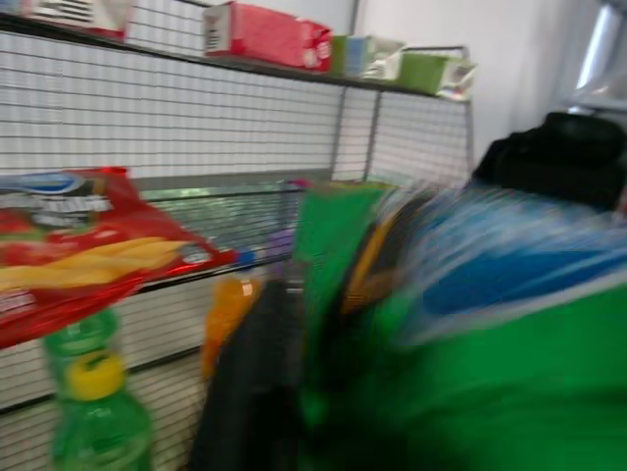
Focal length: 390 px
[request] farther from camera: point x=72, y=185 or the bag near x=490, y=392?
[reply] point x=72, y=185
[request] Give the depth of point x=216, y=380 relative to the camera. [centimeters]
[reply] ~6.5 centimeters
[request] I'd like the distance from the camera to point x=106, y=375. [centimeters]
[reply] ~23.9 centimeters
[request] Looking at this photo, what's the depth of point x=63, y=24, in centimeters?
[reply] ~20.9 centimeters
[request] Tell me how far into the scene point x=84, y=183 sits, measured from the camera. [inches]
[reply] ~11.9 inches
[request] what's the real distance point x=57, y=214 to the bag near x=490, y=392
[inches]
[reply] ~11.3 inches
